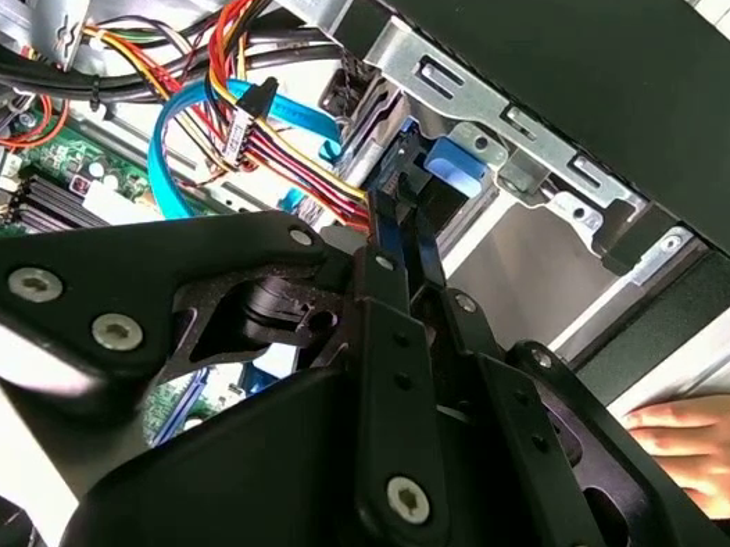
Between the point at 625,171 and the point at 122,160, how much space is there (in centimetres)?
25.8

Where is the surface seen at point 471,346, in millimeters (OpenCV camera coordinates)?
(22, 15, 113)

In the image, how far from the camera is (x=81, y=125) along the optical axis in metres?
0.29

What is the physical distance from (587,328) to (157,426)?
336 mm

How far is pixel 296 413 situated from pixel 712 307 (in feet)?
0.43

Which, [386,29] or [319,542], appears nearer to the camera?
[319,542]

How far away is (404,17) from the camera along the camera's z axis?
12.0 centimetres

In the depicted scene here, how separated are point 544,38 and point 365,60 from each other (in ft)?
0.13

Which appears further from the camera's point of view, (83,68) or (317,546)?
(83,68)

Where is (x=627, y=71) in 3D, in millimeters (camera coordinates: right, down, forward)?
(59, -45, 123)

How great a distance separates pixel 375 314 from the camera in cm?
9.7

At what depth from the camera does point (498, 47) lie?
0.12 m

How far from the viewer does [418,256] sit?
13.8cm

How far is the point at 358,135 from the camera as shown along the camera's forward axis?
0.666ft

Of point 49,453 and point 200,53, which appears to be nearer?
point 49,453

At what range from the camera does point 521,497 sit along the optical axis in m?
0.08

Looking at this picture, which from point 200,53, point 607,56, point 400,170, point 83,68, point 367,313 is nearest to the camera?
point 367,313

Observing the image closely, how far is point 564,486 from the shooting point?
8.0 cm

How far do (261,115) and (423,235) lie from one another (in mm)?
58

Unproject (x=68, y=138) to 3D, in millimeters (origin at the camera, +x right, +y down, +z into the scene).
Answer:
(-160, -73, 290)

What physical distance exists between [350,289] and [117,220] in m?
0.24

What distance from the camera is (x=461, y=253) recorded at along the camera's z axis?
16.8 cm

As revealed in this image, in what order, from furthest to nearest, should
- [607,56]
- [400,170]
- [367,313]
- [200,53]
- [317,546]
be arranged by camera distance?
[200,53], [400,170], [607,56], [367,313], [317,546]
